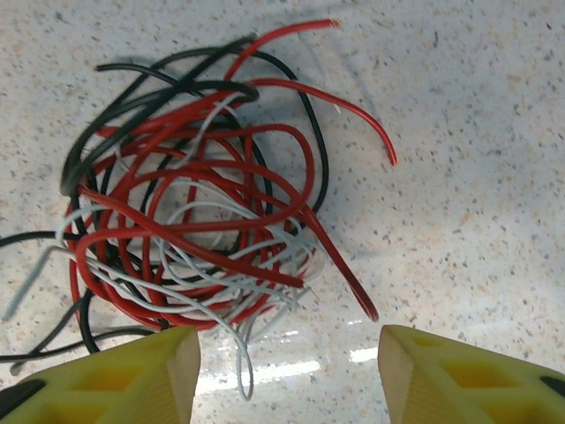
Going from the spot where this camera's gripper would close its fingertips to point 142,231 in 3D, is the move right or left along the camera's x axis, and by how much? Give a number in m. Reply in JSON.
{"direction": "left", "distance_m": 0.054}

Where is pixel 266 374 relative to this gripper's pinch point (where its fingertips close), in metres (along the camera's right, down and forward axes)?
(-0.011, 0.049, 0.088)

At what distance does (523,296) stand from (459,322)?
3.6 centimetres

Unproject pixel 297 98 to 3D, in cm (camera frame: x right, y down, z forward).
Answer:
(0.7, -5.9, 17.6)

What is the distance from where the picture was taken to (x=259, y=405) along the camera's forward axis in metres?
0.182

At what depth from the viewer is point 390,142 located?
17.3 centimetres

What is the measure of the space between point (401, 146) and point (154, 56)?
133mm

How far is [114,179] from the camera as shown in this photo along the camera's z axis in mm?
175

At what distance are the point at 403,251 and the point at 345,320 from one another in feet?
0.154

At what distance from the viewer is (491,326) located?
0.593 ft

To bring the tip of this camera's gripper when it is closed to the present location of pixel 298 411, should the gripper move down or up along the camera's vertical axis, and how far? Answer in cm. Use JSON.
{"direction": "down", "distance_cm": 6.9}

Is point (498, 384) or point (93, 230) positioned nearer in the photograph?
point (498, 384)

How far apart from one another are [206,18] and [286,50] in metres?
0.044

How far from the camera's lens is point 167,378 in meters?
0.071

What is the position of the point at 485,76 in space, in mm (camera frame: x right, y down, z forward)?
(104, -71, 175)

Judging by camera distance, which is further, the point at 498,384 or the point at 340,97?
the point at 340,97

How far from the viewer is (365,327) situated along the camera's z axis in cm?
18.0

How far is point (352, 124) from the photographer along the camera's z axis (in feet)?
0.578

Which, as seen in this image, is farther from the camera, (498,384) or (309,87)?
(309,87)

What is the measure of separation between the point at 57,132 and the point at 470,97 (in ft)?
0.698

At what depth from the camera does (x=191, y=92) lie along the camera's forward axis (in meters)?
0.168

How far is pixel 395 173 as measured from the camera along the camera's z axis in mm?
177

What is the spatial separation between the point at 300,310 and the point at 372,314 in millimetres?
37

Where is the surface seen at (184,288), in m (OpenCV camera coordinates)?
(-0.049, 0.036, 0.170)

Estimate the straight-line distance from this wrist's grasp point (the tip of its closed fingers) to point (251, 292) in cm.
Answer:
7.4
